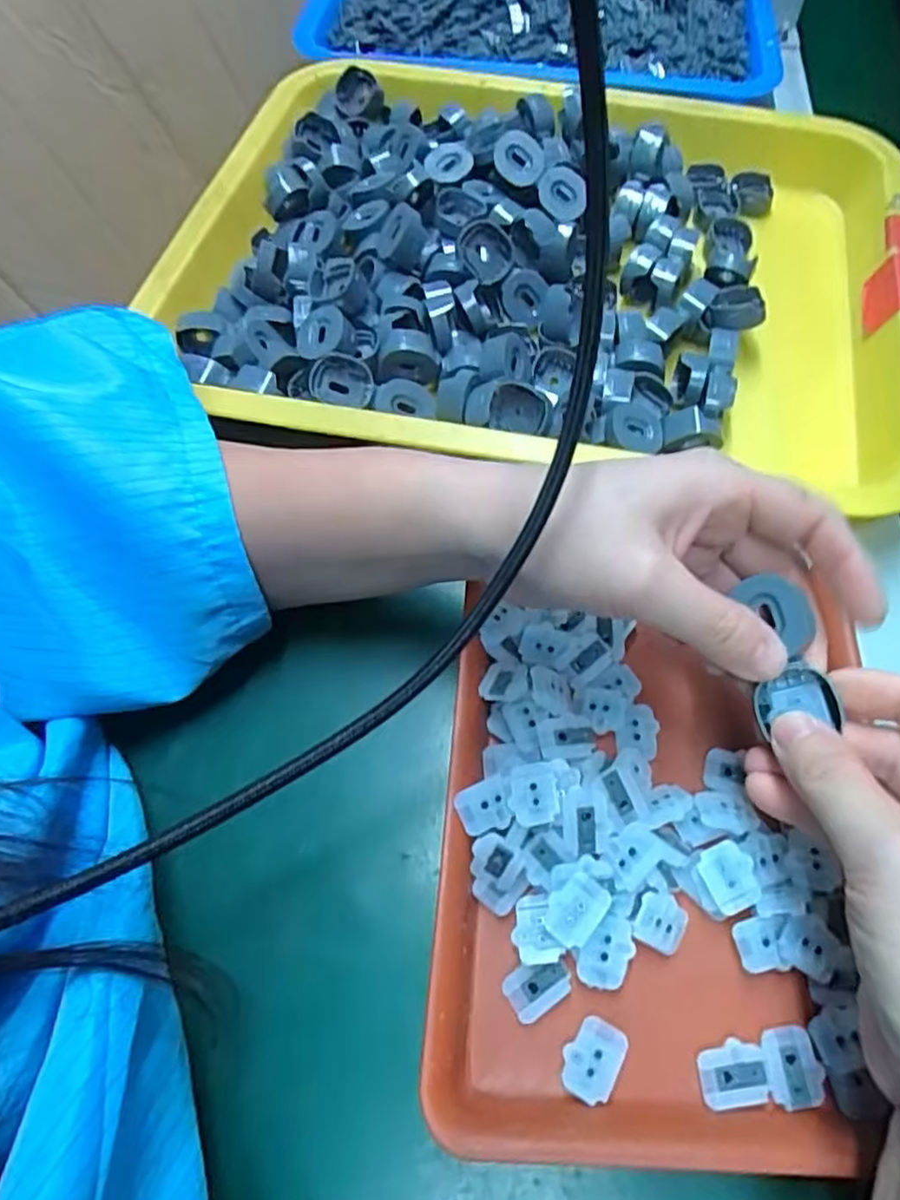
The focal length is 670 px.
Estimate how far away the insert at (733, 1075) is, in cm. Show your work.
Edges: (729, 1038), (740, 1109)
Actual size ≈ 2.3 cm
Size in pixels = sqrt((740 - 729)^2 + (1109 - 1038)^2) = 72 px
Depth = focal length * actual size / size in pixels = 670 * 2.3 / 72 = 21.4 cm
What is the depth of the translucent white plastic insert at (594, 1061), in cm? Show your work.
Edges: (607, 1021), (575, 1099)
Actual size ≈ 2.7 cm
Size in pixels = sqrt((607 - 575)^2 + (1099 - 1021)^2) = 84 px
Depth = focal length * actual size / size in pixels = 670 * 2.7 / 84 = 21.5 cm
